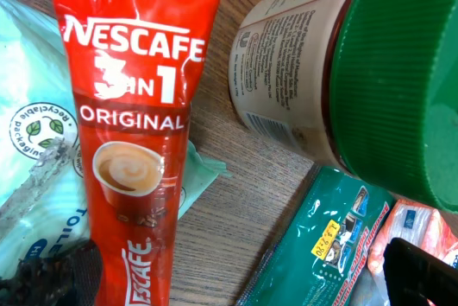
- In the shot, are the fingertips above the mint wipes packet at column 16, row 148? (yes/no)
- No.
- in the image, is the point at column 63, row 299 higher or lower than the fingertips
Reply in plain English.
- The point at column 63, row 299 is lower in the image.
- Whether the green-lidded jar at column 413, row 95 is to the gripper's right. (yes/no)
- Yes.
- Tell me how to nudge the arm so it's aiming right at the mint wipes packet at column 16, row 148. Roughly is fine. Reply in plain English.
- The horizontal and vertical correction to target the mint wipes packet at column 16, row 148 is 7 cm to the left and 4 cm up.
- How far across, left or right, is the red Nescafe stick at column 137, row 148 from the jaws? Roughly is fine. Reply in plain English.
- I need to move sideways to line up with the red Nescafe stick at column 137, row 148, and the move is 3 cm to the left.
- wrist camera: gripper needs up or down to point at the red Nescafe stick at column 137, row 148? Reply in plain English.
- The gripper, to aim squarely at the red Nescafe stick at column 137, row 148, must move in the image up.
